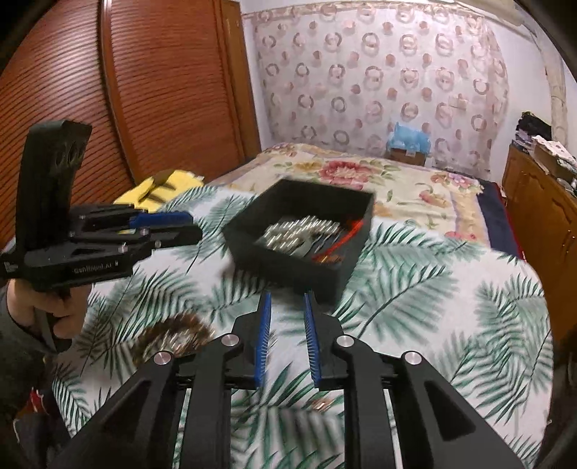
**Question:** Which of these is closer to the viewer: the point at column 353, row 140 or the point at column 308, row 377?
1. the point at column 308, row 377
2. the point at column 353, row 140
**Answer:** 1

**Question:** Of the point at column 393, row 251 and the point at column 118, row 161, is the latter farther from the camera?
1. Yes
2. No
**Answer:** 1

**Question:** what is distance of the point at column 340, row 131 to the camera
1. 183 cm
2. 84 cm
**Answer:** 1

